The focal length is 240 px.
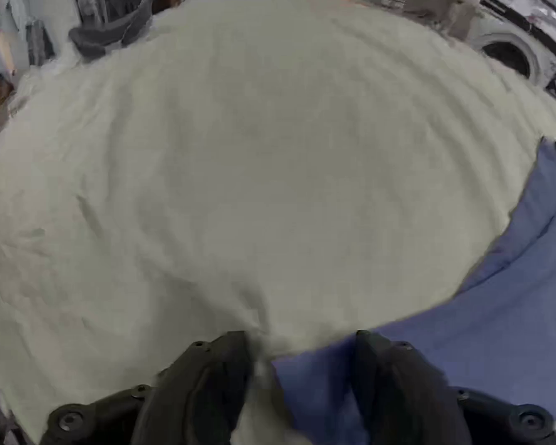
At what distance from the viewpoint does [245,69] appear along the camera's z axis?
0.719 feet

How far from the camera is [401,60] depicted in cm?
25.5

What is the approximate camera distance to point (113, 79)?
0.241 meters

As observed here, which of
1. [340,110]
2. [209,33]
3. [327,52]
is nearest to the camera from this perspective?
[340,110]

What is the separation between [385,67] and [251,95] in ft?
0.589

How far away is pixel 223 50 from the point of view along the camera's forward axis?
0.821 feet

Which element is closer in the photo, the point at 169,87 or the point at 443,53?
the point at 169,87

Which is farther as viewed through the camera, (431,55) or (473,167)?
(431,55)

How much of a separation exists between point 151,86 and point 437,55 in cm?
46.2

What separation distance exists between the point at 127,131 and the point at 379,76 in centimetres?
26.9

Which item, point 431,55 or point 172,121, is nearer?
point 172,121

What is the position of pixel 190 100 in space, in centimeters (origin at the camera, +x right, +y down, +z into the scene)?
(-8.3, -11.3, 19.5)

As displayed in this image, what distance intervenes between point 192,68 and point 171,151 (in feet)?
0.453

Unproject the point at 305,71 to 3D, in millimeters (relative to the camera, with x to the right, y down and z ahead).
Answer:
(26, -159, 217)

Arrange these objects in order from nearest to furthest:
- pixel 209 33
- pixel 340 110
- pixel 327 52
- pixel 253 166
pixel 253 166 → pixel 340 110 → pixel 327 52 → pixel 209 33

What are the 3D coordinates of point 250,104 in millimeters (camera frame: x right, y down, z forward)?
(-25, -101, 188)

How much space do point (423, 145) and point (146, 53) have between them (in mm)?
399

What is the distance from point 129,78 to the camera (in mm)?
234

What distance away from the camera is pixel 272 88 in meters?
0.200

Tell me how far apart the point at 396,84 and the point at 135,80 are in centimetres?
31.1

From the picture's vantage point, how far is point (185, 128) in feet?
0.580

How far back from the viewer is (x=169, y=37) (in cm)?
30.1

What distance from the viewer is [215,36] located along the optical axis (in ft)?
0.924
